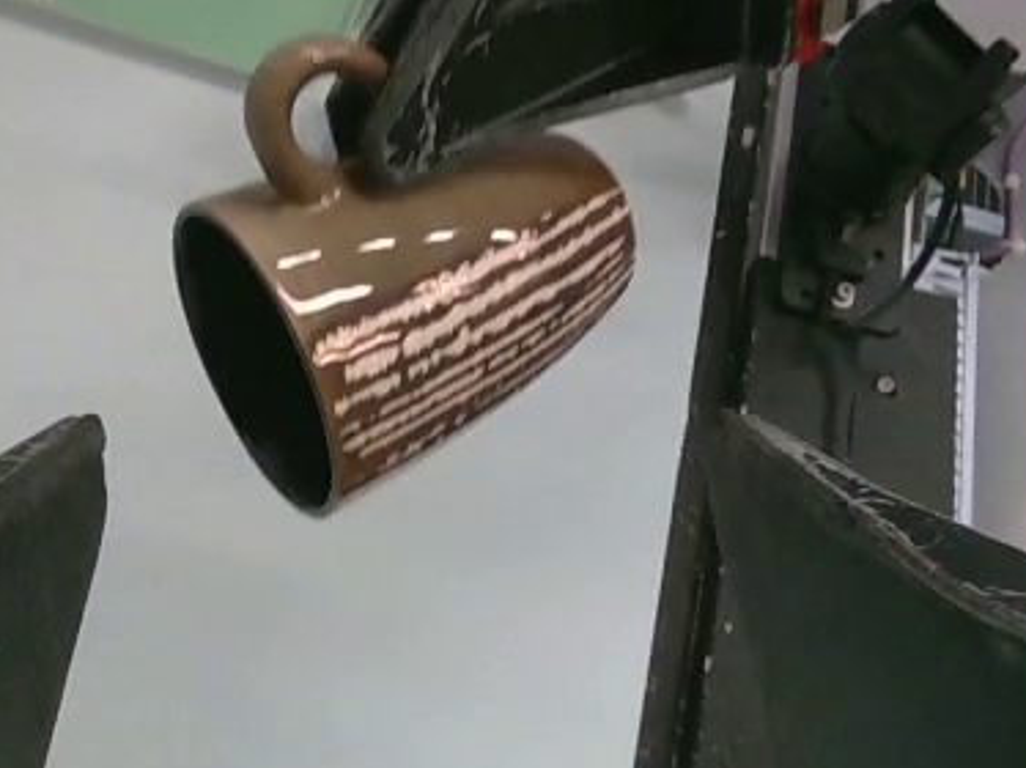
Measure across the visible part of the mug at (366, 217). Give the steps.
Physical size ≈ 7.9 cm
Opposite edges: (264, 64), (493, 406)
Size in the image = sqrt((493 - 264)^2 + (406 - 64)^2) = 412 px
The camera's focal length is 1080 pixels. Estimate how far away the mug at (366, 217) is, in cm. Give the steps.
Distance from the camera = focal length * physical size / size in the image = 1080 * 7.9 / 412 = 20.7 cm
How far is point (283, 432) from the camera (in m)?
0.220
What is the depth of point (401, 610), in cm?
50.8
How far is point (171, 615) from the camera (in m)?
0.496
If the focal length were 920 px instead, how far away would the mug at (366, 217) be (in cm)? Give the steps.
Distance from the camera = focal length * physical size / size in the image = 920 * 7.9 / 412 = 17.6 cm
